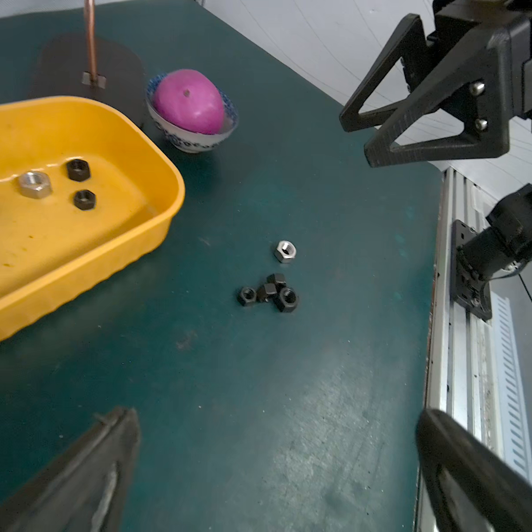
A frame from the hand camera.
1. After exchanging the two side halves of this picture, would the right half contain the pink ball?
yes
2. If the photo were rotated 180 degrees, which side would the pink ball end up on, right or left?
right
